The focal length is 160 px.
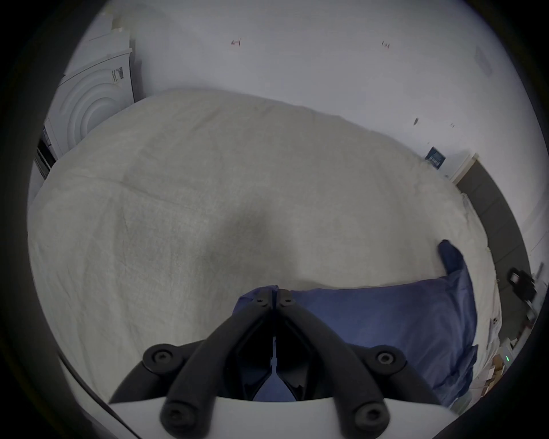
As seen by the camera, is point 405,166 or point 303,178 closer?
point 303,178

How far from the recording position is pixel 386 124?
619mm

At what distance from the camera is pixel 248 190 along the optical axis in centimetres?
23.0

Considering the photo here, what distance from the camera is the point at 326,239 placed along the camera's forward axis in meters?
0.208

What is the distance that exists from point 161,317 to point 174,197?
154 millimetres

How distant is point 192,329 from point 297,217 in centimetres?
18.5

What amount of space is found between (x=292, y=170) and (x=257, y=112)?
30.3cm

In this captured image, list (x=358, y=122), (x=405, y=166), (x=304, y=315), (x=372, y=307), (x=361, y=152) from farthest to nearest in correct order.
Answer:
(x=358, y=122)
(x=405, y=166)
(x=361, y=152)
(x=372, y=307)
(x=304, y=315)

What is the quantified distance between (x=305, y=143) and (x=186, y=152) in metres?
0.263

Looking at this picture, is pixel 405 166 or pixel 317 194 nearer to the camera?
pixel 317 194

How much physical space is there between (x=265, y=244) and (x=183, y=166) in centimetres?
18.9

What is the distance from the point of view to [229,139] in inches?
11.87

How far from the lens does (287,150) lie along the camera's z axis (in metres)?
0.316

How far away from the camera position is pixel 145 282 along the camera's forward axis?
5.21 inches

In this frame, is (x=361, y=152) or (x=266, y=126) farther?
(x=361, y=152)

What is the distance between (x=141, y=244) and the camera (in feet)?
0.500

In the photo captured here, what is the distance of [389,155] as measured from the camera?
47.1cm

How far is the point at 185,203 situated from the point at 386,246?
0.310 metres

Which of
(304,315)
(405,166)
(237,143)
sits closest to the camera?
(304,315)

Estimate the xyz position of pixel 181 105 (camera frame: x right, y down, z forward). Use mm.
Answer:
(-325, -398, 407)

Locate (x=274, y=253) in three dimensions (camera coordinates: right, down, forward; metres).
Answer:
(0.000, 0.039, 0.184)

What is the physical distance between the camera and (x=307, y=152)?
0.328m

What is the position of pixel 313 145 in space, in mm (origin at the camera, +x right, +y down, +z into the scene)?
(92, -178, 356)
